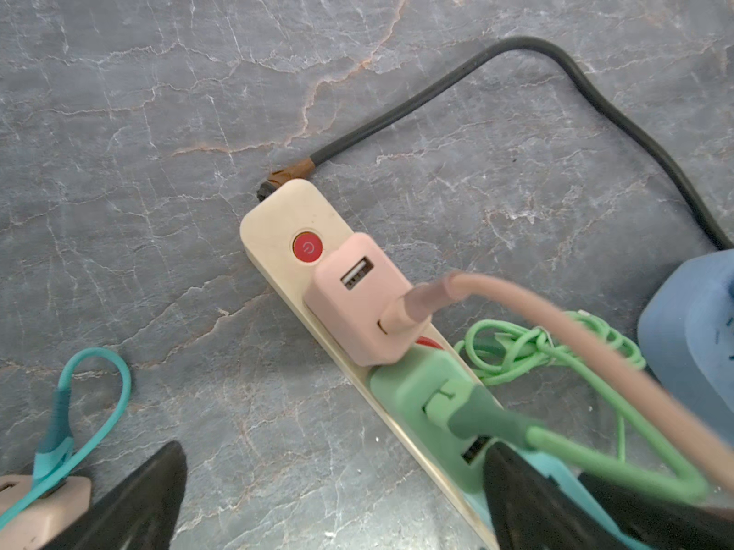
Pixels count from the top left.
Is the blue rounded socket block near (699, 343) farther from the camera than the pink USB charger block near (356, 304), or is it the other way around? the blue rounded socket block
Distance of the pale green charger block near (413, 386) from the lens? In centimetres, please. 10.0cm
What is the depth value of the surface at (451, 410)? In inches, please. 3.8in
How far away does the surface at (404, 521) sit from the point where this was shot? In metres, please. 0.166m
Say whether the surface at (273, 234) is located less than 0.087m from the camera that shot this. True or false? false
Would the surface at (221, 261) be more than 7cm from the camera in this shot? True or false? true
